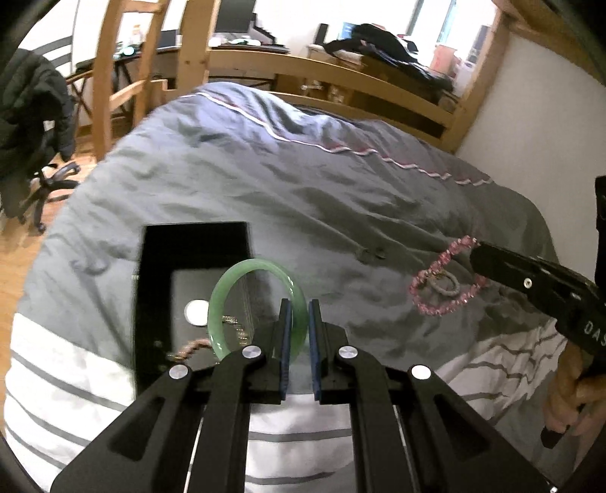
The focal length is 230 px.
How much more depth does the spot at pixel column 317, row 277 have than the open black jewelry box at column 155, row 266? -> 7.5 cm
How much more depth does the spot at pixel column 453, row 101 have than the spot at pixel column 320, row 162? -> 26.2 cm
How much more depth does the spot at pixel column 359, row 118 have than the spot at pixel column 493, row 222? -> 24.0 cm
How much more depth does the spot at pixel column 444, row 162 have than the spot at pixel column 330, row 349? -> 50.6 cm
Please compute the straight-line distance between the open black jewelry box at column 155, row 266 and the spot at pixel column 359, row 118. -> 81.0 cm
how far is it the spot at pixel column 330, row 349 to the spot at pixel column 320, row 162 -> 42.3 cm
